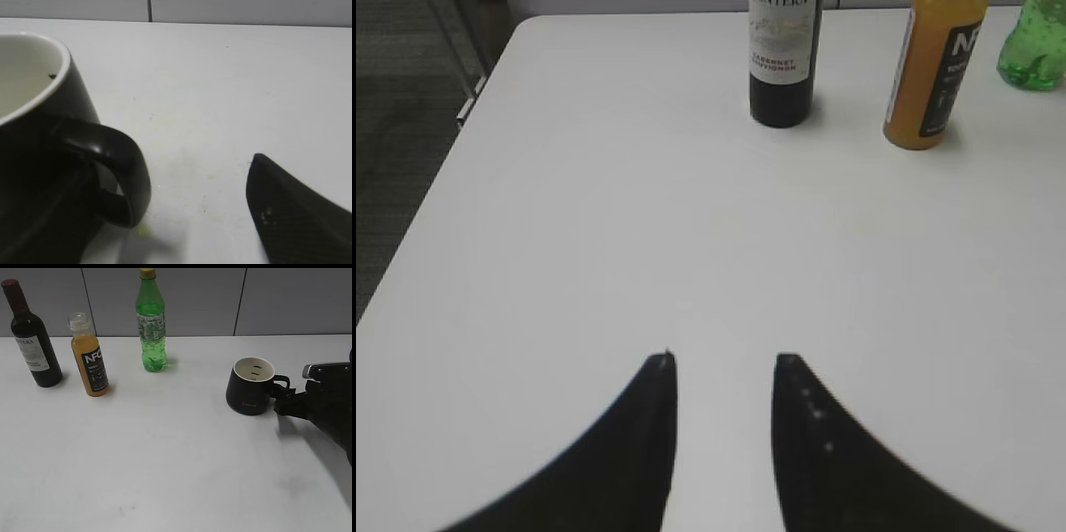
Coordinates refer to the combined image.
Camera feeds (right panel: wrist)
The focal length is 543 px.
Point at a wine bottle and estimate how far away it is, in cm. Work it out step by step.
Pixel: (783, 61)
Edge pixels: (749, 63), (814, 63)
Size in the image = 814 - 749 = 65 px
True size ~ 5.9 cm
Distance = focal length * true size / size in the image = 543 * 5.9 / 65 = 49.3 cm
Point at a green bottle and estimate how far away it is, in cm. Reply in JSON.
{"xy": [1033, 43], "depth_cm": 51.5}
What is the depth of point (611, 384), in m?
0.374
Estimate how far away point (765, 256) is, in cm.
43.4
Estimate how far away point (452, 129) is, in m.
1.779
